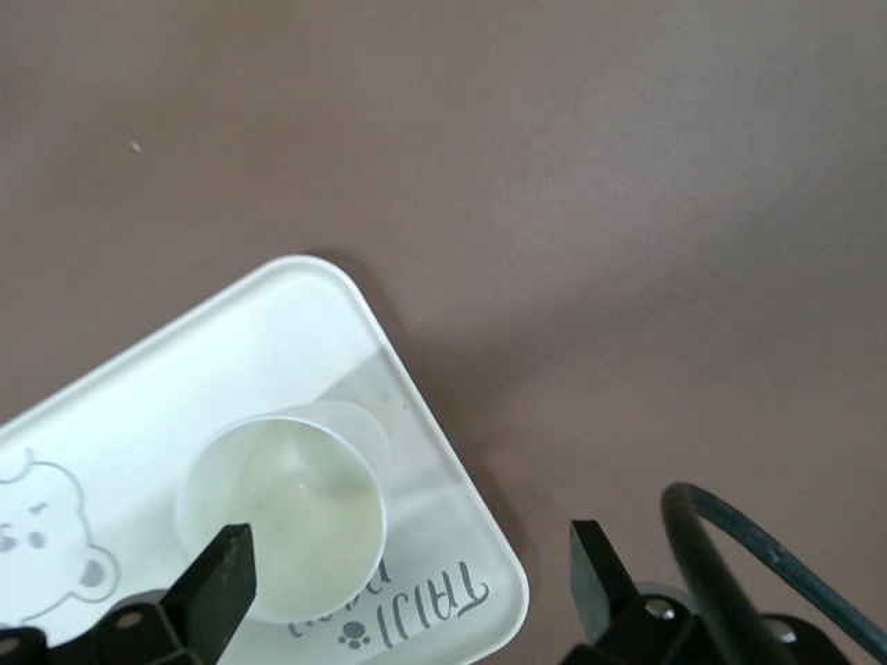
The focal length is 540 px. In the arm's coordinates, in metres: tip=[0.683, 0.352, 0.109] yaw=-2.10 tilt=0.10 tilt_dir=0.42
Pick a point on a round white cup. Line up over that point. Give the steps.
Round white cup: pixel (300, 471)
Going straight down, the gripper lands at: (439, 443)
Offset right in the image ≈ -0.068 m
Offset up in the image ≈ -0.013 m
Image right, in the arm's axes = (cos(yaw), sin(yaw)) = (cos(-2.10), sin(-2.10)) = (-0.505, -0.863)
Image up, in the arm's axes = (-sin(yaw), cos(yaw)) = (0.863, -0.505)
Move = offset right * image right + offset up * image up = -0.068 * (-0.505, -0.863) + (-0.013) * (0.863, -0.505) = (0.023, 0.065) m
Goal = tip + move = (0.683, 0.352) + (0.023, 0.065) = (0.706, 0.417) m
Length of the move = sqrt(0.023^2 + 0.065^2) = 0.069 m
Lined up before moving (within 0.02 m)? 0.069 >= 0.02, so no
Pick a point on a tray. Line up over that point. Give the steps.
Tray: pixel (93, 457)
Going straight down, the gripper lands at: (439, 443)
Offset right in the image ≈ -0.184 m
Offset up in the image ≈ -0.010 m
Image right, in the arm's axes = (cos(yaw), sin(yaw)) = (cos(-2.10), sin(-2.10)) = (-0.505, -0.863)
Image up, in the arm's axes = (-sin(yaw), cos(yaw)) = (0.863, -0.505)
Move = offset right * image right + offset up * image up = -0.184 * (-0.505, -0.863) + (-0.010) * (0.863, -0.505) = (0.084, 0.164) m
Goal = tip + move = (0.683, 0.352) + (0.084, 0.164) = (0.767, 0.516) m
Length of the move = sqrt(0.084^2 + 0.164^2) = 0.184 m
Lined up before moving (within 0.02 m)? 0.184 >= 0.02, so no
